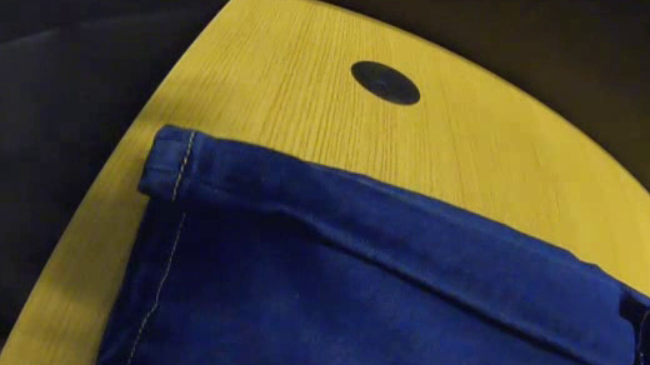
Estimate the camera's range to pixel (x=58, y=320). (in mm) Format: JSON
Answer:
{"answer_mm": 128}
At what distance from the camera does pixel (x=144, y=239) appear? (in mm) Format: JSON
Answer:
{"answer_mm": 167}
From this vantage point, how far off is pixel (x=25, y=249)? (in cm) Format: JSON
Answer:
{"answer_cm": 34}
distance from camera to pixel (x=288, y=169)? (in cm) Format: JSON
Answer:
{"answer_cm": 21}
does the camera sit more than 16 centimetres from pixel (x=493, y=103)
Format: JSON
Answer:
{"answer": true}
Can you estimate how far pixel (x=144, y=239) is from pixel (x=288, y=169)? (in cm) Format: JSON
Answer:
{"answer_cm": 8}
